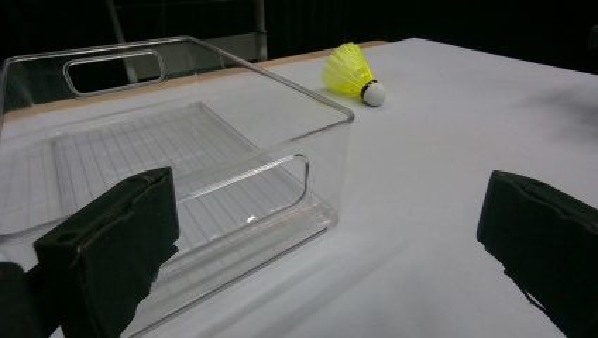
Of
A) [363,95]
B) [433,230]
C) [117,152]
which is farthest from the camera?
[363,95]

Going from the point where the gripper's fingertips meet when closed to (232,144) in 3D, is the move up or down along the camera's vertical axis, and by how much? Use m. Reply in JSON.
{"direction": "up", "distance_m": 0.031}

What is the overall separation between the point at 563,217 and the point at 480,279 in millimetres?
134

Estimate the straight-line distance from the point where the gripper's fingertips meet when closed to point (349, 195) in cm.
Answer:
12.6

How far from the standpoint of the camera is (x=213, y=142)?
0.29m

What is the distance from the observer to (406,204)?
0.743ft

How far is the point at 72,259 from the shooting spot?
2.11 inches

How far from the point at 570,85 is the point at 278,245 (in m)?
0.50

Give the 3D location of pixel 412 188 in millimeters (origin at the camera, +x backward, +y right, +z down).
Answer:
(-243, 90, 15)

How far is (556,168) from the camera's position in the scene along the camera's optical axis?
269 mm

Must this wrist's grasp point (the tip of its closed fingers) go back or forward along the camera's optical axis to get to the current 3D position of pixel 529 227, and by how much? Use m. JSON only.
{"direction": "back", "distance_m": 0.042}

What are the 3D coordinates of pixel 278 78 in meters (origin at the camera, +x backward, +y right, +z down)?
(-0.214, -0.014, -0.064)

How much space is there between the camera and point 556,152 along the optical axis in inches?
11.38

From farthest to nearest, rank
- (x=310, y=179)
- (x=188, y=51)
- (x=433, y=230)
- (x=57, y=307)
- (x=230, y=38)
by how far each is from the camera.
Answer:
1. (x=230, y=38)
2. (x=188, y=51)
3. (x=433, y=230)
4. (x=310, y=179)
5. (x=57, y=307)

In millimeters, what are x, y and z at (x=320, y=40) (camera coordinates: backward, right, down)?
(-1937, 137, -821)

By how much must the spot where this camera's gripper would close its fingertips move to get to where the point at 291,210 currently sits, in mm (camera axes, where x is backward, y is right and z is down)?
(-53, -14, 15)

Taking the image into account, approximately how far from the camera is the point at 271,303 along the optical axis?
16.2 centimetres

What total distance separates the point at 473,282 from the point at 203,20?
73.75 inches

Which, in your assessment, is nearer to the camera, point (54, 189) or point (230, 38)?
point (54, 189)

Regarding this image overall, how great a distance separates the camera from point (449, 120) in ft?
1.12

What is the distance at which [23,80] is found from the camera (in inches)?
10.58

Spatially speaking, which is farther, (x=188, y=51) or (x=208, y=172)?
(x=188, y=51)

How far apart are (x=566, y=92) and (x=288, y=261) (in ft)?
1.52

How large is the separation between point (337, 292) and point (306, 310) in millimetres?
20

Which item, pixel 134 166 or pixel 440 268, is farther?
pixel 134 166

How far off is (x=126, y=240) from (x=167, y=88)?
1.073ft

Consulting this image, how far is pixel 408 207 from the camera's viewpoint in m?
0.22
